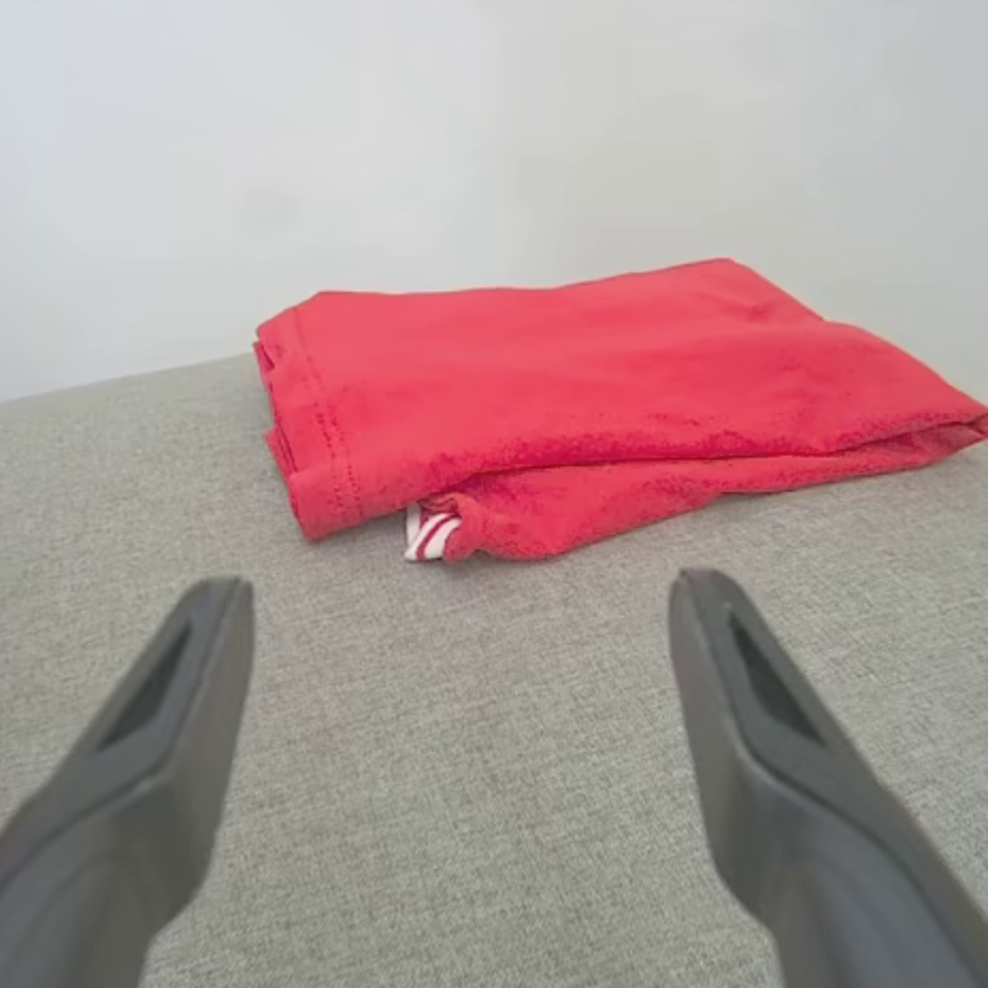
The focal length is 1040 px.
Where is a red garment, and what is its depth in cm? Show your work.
Pixel: (556, 416)
Edge pixels: (270, 438), (944, 382)
Apparent size = √((944 - 270)² + (438 - 382)²) = 676 px
Real size ≈ 21.3 cm
Distance = focal length × real size / apparent size = 1040 × 21.3 / 676 = 32.8 cm
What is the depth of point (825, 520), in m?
0.301
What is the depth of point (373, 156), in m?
0.577
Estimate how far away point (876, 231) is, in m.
0.701
